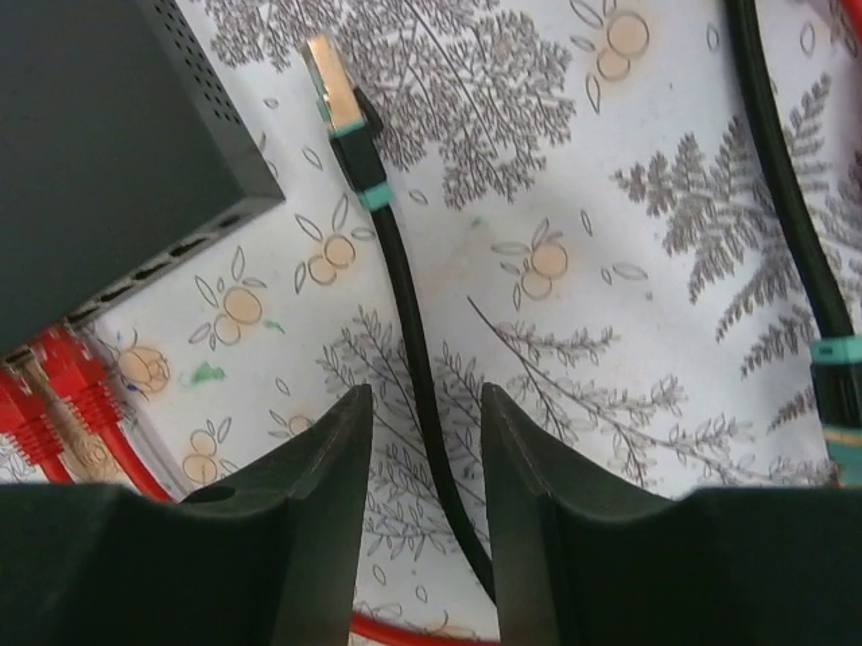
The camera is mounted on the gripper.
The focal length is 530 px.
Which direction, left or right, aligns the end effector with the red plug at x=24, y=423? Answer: left
